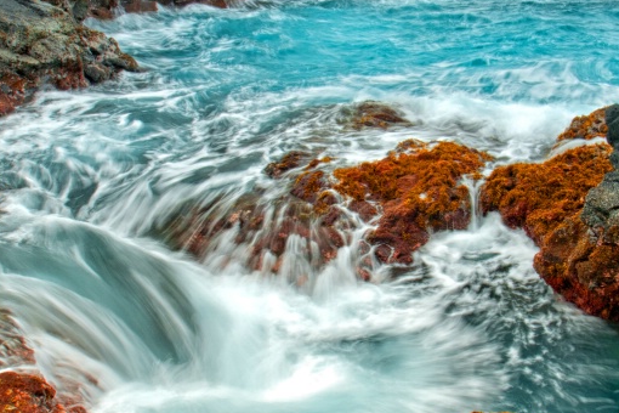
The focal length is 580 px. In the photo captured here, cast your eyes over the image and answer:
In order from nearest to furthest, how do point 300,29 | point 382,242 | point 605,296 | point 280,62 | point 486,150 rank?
point 605,296 → point 382,242 → point 486,150 → point 280,62 → point 300,29

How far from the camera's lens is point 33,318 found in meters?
7.23

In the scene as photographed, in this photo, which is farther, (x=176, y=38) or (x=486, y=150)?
(x=176, y=38)

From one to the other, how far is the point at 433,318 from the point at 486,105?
368 inches

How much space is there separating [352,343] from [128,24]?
864 inches

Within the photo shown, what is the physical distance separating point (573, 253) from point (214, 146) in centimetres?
884

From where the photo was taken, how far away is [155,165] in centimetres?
1318

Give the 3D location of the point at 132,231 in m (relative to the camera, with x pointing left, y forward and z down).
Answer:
(3.24, 10.98, 0.47)

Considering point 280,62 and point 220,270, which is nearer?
point 220,270

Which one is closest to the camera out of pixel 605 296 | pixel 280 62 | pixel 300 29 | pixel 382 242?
pixel 605 296

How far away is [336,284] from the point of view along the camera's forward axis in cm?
915

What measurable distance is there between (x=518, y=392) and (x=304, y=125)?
945 cm

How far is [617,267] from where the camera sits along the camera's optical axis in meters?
7.52

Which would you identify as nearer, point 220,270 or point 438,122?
point 220,270

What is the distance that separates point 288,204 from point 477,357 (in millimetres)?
4393

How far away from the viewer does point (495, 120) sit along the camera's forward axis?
14.5 meters

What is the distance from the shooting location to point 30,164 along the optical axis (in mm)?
12764

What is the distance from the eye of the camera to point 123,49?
22.6 m

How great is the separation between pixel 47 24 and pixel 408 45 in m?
13.9

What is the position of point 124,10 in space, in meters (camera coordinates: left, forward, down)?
(8.12, 26.93, -8.64)

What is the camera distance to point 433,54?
2295 centimetres

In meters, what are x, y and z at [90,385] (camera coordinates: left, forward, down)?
(2.49, 6.72, 2.05)

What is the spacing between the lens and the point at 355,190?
10.4 meters
